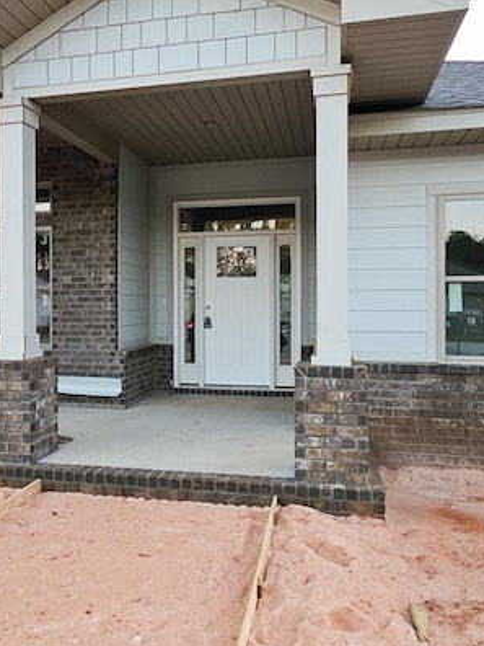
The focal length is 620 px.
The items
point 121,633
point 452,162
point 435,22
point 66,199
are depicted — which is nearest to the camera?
point 121,633

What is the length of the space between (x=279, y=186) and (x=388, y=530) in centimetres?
514

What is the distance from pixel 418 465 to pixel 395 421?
0.44 meters

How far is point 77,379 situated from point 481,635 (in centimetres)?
554

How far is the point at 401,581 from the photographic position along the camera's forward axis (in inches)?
138

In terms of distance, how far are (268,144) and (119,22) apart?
3.19 metres

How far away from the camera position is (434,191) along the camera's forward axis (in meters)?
6.03

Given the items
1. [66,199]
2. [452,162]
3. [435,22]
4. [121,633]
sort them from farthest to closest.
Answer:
1. [66,199]
2. [452,162]
3. [435,22]
4. [121,633]

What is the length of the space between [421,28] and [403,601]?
344 centimetres

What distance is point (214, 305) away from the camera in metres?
8.50

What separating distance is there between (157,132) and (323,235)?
10.9ft

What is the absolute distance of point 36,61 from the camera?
468 centimetres

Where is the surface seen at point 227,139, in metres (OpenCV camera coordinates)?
(-0.19, -2.18, 7.26)

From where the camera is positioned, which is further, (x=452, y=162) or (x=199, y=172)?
(x=199, y=172)

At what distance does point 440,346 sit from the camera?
6.10 m

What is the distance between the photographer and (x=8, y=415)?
15.4 feet

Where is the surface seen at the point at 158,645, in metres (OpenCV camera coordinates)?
(-0.36, 1.35, 2.64)

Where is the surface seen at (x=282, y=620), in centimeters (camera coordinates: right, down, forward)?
(17, 133, 288)

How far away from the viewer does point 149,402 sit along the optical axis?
787cm

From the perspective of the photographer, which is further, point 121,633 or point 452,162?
point 452,162

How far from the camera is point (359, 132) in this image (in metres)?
5.65

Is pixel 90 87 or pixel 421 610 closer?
pixel 421 610

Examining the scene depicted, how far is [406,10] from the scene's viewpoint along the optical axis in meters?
3.93
